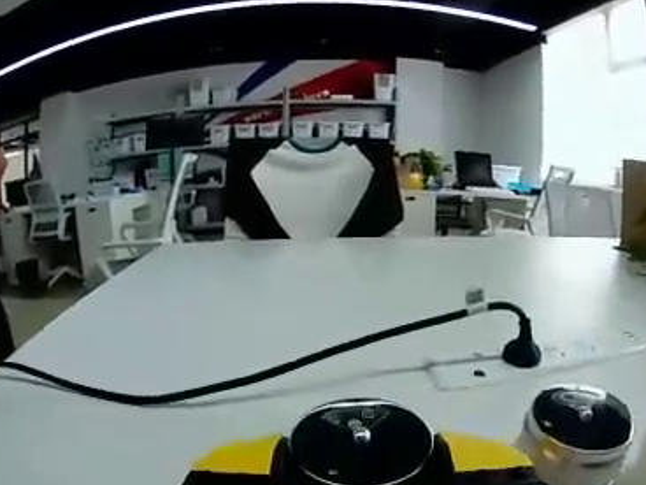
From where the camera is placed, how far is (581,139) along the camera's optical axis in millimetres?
2835

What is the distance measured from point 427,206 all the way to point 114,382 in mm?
2579

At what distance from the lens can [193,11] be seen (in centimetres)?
303.9

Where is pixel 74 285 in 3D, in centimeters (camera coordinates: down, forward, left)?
(33.6, 285.1, 232.3)

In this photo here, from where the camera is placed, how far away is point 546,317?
1.284 feet

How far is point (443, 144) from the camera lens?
4807mm

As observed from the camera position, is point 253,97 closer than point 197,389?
No

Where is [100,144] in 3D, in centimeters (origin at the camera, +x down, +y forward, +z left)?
(-149.6, 466.1, 333.0)

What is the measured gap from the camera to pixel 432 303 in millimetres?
454

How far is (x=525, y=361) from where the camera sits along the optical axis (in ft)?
0.92

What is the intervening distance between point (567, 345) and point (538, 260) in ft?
1.32

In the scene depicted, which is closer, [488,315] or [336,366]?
[336,366]

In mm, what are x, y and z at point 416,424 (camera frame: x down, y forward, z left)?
(57, 104, -29)

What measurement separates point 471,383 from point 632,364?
18.6cm

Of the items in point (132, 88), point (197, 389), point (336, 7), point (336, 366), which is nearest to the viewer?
point (197, 389)

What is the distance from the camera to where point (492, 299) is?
45.9 centimetres

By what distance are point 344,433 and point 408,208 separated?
2612mm

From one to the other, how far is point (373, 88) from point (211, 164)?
244.3 centimetres

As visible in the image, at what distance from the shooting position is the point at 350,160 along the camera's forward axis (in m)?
0.99

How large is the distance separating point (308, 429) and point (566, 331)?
37.5cm

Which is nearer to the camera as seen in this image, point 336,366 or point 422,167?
point 336,366

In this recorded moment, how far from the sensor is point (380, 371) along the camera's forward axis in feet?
0.98

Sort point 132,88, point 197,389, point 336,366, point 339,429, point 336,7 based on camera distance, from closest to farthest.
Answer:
1. point 339,429
2. point 197,389
3. point 336,366
4. point 336,7
5. point 132,88
